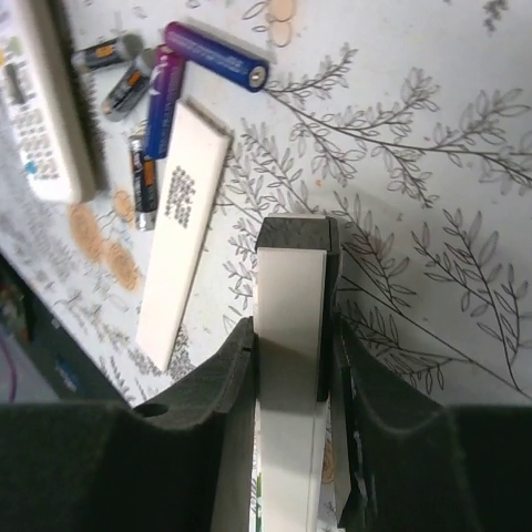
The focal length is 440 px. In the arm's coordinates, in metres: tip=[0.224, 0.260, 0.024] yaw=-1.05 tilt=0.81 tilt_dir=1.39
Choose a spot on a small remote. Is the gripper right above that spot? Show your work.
Small remote: pixel (26, 54)
Where the gripper would land: (319, 312)
Error right in the picture ≈ -0.144 m
Error up in the picture ≈ 0.092 m
Picture right, in the arm's axes = (cos(yaw), sin(yaw)) = (cos(-1.05), sin(-1.05)) = (0.498, -0.867)
Picture up, in the arm's axes = (-sin(yaw), cos(yaw)) = (0.867, 0.498)
Move = error right × picture right + error up × picture up = -0.144 × (0.498, -0.867) + 0.092 × (0.867, 0.498) = (0.008, 0.171) m
Goal = tip + move = (0.224, 0.260) + (0.008, 0.171) = (0.232, 0.431) m
Length of the move = √(0.008² + 0.171²) = 0.171 m
Lined up (within 0.02 m)? 0.171 ≥ 0.02, so no
